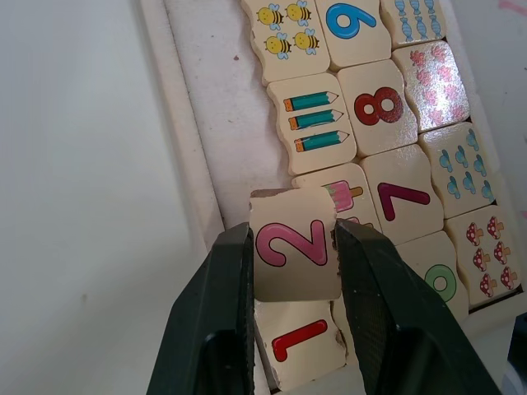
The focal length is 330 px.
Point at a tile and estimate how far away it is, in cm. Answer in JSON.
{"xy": [383, 119], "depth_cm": 12.7}
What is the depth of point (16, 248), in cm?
10.6
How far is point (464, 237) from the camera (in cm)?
13.0
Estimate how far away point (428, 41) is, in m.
0.136
